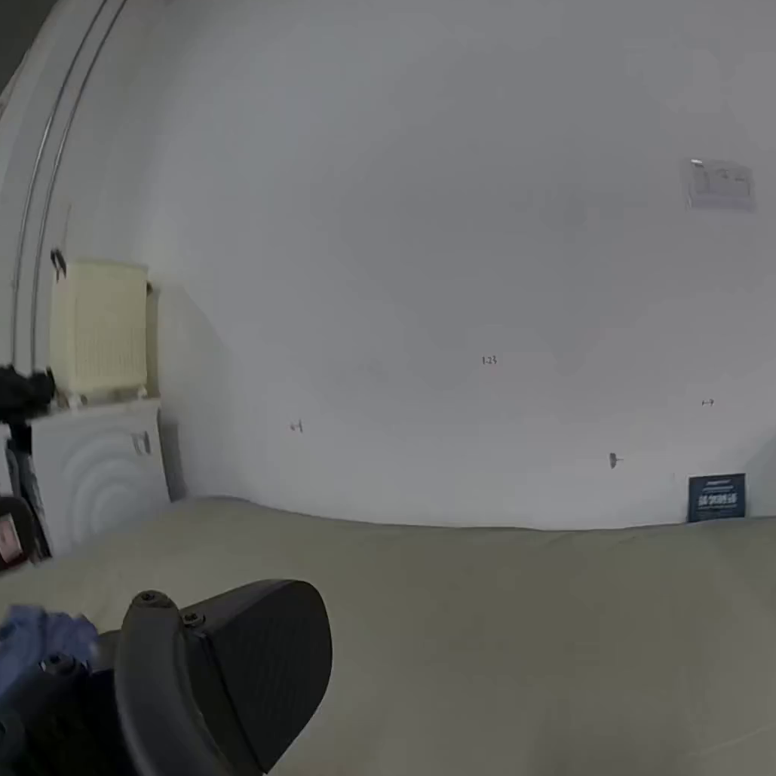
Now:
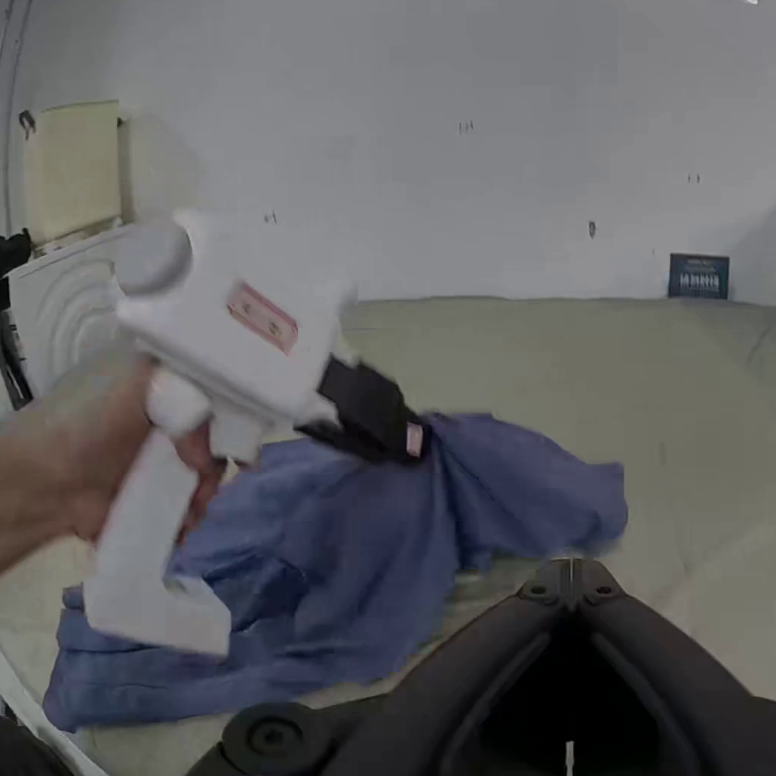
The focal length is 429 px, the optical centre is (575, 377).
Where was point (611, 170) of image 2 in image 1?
[630, 403]
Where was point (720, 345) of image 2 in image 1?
[745, 581]
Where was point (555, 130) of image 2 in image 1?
[575, 365]
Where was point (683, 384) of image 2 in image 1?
[714, 636]
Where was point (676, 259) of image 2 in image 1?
[694, 483]
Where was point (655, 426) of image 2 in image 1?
[692, 690]
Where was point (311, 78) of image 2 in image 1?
[339, 293]
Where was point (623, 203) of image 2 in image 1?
[642, 434]
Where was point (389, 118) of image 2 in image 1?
[415, 346]
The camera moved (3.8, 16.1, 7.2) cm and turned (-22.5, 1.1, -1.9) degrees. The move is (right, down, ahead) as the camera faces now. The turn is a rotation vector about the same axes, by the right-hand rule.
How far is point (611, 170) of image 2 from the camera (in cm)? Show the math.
Same point in image 1: (630, 403)
Lens distortion: too large to triangulate
Depth by eye: about 103.3 cm
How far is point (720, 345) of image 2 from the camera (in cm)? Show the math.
Same point in image 1: (745, 581)
Lens distortion: too large to triangulate
Depth by eye: about 79.9 cm
